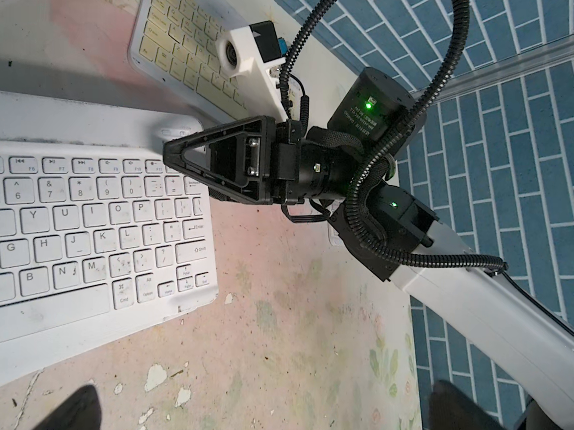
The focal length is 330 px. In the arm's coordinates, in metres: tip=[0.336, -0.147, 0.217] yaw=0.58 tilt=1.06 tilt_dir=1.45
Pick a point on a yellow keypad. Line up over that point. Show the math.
Yellow keypad: pixel (177, 33)
Where the gripper would land: (69, 337)
Gap right in the picture ≈ 0.082 m
Gap up in the picture ≈ 0.263 m
Picture right, in the arm's axes = (cos(yaw), sin(yaw)) = (cos(0.58), sin(0.58)) = (0.836, 0.548)
Picture up, in the arm's axes = (-sin(yaw), cos(yaw)) = (-0.548, 0.836)
Move = gap right · picture right + gap up · picture up = 0.082 · (0.836, 0.548) + 0.263 · (-0.548, 0.836) = (-0.076, 0.265) m
New position = tip + move = (0.336, -0.147) + (-0.076, 0.265) = (0.260, 0.118) m
Length of the move = √((-0.076)² + 0.265²) = 0.276 m
Lined up before the move (within 0.02 m)? 0.276 ≥ 0.02, so no
